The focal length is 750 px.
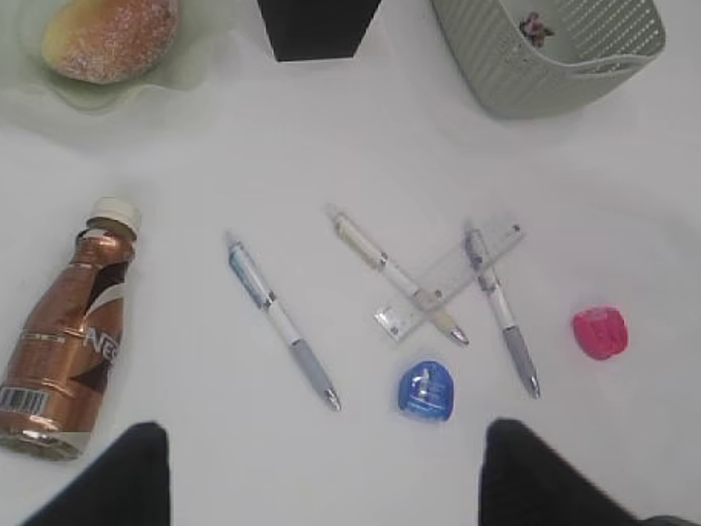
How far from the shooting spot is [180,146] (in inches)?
22.27

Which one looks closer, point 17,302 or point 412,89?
point 17,302

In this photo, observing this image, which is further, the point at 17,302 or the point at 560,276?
the point at 560,276

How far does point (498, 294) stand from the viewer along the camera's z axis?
0.594m

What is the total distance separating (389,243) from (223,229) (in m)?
0.130

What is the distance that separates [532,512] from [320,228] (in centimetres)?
48.4

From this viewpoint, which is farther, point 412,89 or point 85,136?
point 412,89

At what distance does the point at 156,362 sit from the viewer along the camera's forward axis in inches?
19.40

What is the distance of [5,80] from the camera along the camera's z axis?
1.728 feet

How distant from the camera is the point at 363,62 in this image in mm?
659

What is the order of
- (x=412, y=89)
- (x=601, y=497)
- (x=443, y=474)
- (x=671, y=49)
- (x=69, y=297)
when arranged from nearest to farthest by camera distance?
(x=601, y=497)
(x=69, y=297)
(x=443, y=474)
(x=412, y=89)
(x=671, y=49)

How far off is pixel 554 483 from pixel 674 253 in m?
0.640

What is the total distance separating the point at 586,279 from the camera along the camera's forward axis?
639mm

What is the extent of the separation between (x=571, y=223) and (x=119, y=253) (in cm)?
38.3

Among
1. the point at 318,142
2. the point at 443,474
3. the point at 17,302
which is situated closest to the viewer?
the point at 17,302

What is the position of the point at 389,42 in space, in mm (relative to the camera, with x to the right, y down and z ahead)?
(34, -195, 678)

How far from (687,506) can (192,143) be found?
18.18 inches

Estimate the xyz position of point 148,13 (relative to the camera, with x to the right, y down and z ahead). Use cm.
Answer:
(-14.4, -17.7, 53.6)

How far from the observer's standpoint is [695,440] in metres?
0.608

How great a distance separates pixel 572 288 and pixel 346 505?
0.266 meters

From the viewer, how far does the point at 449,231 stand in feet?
2.014

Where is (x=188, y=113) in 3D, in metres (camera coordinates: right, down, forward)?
(-0.125, -0.116, 0.580)

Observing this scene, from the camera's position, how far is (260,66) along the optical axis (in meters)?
0.621
